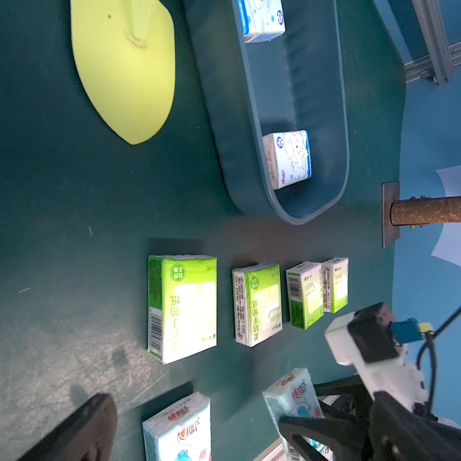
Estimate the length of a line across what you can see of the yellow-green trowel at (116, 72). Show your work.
Actual size ≈ 7.0 cm
Endpoints: (78, 72), (175, 72)
Size in pixels = 175 - 78 = 97 px
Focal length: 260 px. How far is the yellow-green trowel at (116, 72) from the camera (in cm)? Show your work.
Depth = focal length × actual size / size in pixels = 260 × 7.0 / 97 = 18.8 cm
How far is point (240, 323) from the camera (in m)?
0.27
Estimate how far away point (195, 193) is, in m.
0.23
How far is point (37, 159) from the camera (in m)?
0.15
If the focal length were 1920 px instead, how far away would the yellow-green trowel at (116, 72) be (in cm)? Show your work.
Depth = focal length × actual size / size in pixels = 1920 × 7.0 / 97 = 138.6 cm
